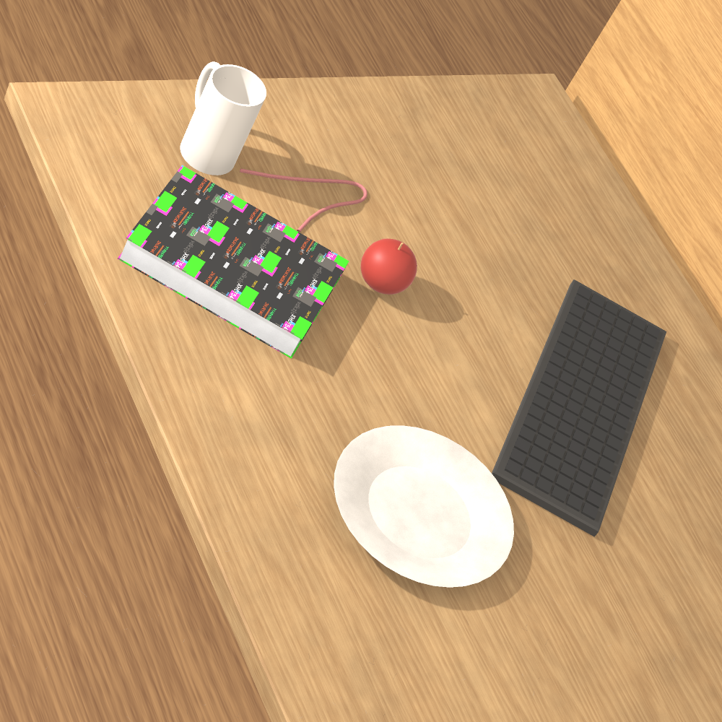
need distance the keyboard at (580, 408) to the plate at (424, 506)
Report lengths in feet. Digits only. 1
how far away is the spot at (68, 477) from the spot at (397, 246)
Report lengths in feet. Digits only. 3
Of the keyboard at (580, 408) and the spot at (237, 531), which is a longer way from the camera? keyboard at (580, 408)
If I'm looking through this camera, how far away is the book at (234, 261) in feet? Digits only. 7
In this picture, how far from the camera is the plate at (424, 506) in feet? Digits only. 6
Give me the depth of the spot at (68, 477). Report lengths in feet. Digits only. 9
